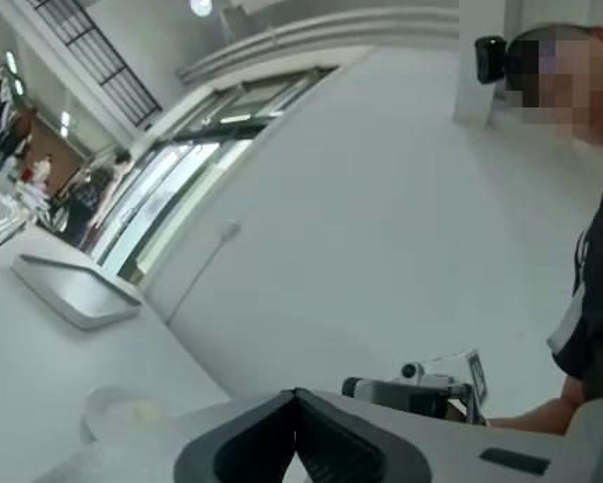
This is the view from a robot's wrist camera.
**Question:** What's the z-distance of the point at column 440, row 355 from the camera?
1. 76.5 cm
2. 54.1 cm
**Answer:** 2

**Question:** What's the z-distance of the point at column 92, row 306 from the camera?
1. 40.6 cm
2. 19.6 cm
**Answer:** 1

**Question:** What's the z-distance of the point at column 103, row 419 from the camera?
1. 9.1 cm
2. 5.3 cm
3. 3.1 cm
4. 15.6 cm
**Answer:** 4

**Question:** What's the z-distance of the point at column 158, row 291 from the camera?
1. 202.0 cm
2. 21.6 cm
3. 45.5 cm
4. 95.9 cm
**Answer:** 4

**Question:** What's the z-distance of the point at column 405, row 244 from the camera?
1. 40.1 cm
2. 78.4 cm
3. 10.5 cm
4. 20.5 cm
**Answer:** 2

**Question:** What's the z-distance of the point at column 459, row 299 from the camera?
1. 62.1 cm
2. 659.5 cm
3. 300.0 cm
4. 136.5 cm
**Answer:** 1

